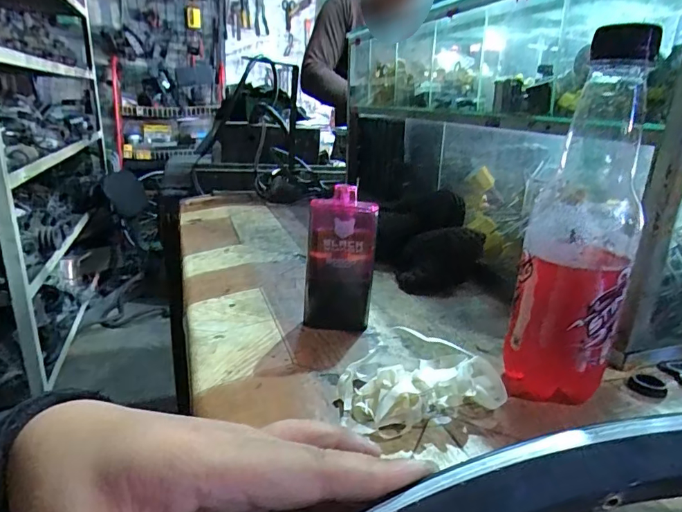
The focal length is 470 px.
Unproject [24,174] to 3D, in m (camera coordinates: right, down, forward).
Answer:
(-0.924, -0.237, 1.368)

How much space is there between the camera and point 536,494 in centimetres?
15.5

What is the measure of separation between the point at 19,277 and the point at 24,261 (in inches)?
1.75

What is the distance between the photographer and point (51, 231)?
5.317ft

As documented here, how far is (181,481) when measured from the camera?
145 mm

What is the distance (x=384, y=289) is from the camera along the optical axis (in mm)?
418

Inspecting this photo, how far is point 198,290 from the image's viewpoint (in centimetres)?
41.6

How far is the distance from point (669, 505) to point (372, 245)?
0.675 feet

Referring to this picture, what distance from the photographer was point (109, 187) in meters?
2.442

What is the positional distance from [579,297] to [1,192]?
4.718 feet

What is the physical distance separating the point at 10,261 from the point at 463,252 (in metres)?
1.347

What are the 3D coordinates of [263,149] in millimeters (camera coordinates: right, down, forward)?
(-139, -189, 834)

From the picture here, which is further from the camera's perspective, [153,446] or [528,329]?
[528,329]

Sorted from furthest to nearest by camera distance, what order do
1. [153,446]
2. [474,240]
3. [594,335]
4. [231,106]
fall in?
[231,106]
[474,240]
[594,335]
[153,446]

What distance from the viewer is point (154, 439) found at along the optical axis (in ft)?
0.509

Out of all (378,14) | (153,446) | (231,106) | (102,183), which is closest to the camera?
(153,446)

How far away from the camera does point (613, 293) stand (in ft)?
0.802

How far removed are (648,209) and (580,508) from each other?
7.73 inches

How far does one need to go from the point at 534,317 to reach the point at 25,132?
6.398 ft

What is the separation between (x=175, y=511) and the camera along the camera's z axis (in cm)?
14.5

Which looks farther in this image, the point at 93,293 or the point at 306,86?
the point at 93,293

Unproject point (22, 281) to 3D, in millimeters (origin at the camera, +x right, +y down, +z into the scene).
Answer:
(-899, 73, 1321)
